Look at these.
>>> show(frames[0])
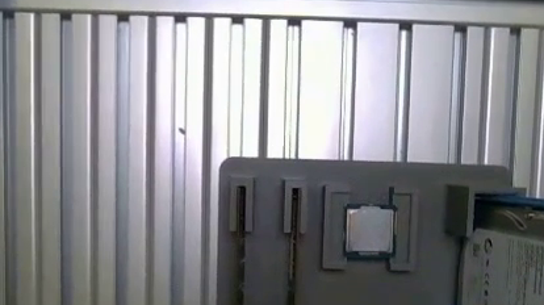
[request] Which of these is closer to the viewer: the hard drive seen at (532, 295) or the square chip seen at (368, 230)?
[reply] The hard drive
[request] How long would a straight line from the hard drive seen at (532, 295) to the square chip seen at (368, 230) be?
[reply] 11.2 centimeters
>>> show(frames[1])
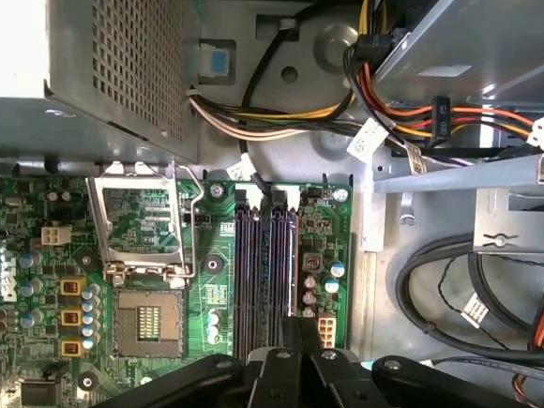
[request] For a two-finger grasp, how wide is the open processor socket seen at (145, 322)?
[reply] 3.9 centimeters
